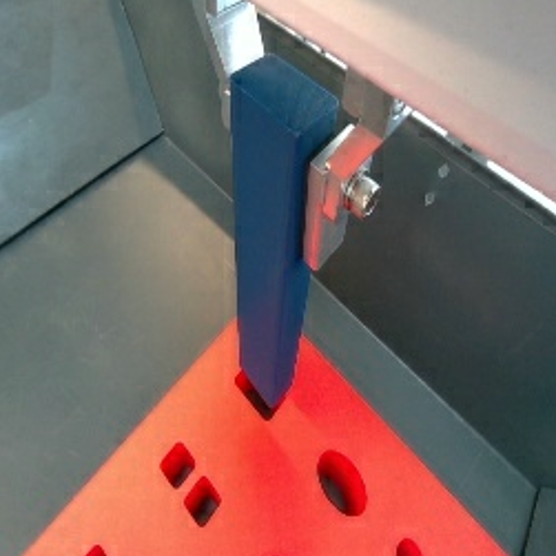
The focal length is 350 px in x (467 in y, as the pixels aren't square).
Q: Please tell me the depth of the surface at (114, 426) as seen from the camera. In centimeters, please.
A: Roughly 28.4cm.
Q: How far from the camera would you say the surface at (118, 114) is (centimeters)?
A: About 41.4cm from the camera.
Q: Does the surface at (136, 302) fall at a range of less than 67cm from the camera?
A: Yep.
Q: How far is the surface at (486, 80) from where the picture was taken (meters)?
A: Estimated at 0.062m.
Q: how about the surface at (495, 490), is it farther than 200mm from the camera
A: Yep.
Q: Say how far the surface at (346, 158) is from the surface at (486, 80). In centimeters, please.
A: The distance is about 5.3cm.
